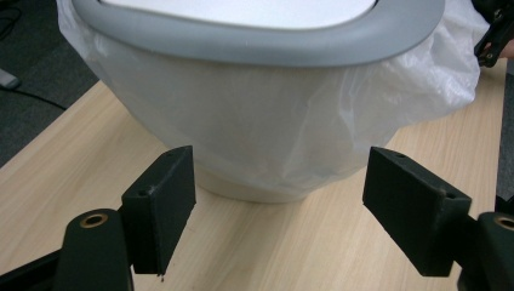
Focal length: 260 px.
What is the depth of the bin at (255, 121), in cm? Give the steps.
Physical span: about 20.0 cm
Opposite edges: (121, 101), (472, 101)
Span in pixels = 472 - 121 = 351 px
Distance = focal length * physical span / span in pixels = 260 * 20.0 / 351 = 14.8 cm
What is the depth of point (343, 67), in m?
0.118
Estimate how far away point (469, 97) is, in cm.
14.2
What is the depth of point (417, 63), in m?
0.126
